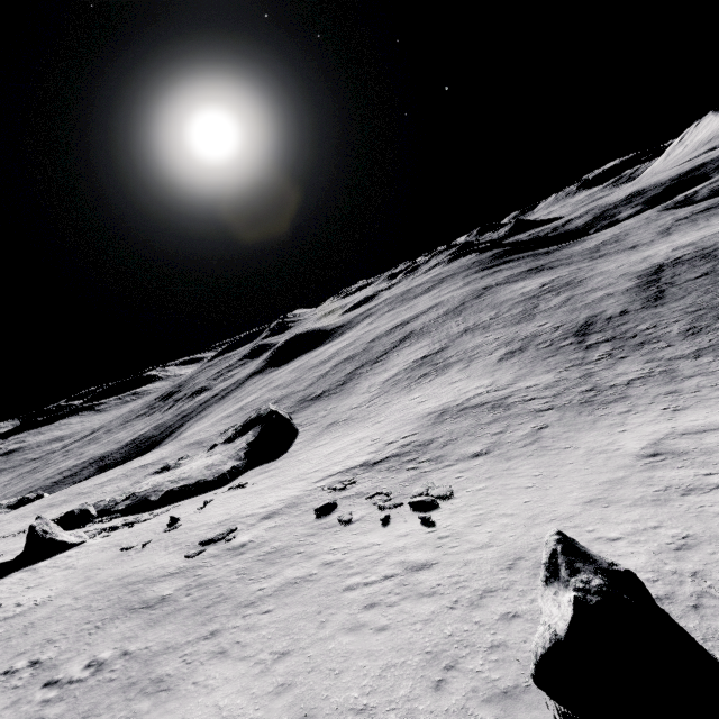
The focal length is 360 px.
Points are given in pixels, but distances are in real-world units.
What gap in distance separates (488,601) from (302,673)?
5.10 meters

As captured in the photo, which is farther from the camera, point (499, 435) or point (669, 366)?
point (669, 366)

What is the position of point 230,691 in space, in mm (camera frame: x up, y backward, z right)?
(-8506, -9211, -3296)

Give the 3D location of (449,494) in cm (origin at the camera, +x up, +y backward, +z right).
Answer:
(-636, -1689, 425)

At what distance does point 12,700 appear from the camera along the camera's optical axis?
11.3m

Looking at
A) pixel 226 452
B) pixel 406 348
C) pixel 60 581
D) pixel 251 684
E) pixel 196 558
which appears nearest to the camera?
pixel 251 684

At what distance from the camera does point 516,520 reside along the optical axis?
521 inches

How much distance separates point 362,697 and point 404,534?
6745mm

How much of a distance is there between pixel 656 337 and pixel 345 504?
98.1 feet

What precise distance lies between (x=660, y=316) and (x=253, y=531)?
1554 inches

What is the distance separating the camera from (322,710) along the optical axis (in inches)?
313

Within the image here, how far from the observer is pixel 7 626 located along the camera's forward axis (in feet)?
53.2

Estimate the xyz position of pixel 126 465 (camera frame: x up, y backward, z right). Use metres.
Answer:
(-22.83, -77.31, -50.13)

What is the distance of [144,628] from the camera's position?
13148 millimetres

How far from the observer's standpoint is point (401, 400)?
42.4 m

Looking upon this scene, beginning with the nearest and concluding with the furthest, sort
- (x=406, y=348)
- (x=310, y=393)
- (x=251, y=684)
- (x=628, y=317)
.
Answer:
1. (x=251, y=684)
2. (x=628, y=317)
3. (x=406, y=348)
4. (x=310, y=393)

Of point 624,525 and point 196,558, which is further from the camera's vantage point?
point 196,558

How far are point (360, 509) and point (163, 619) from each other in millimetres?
9091

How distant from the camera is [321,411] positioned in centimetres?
5938

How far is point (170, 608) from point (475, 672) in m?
12.0

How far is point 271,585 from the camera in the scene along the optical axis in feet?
44.2

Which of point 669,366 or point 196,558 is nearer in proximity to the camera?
point 196,558

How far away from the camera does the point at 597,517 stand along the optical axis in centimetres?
1213
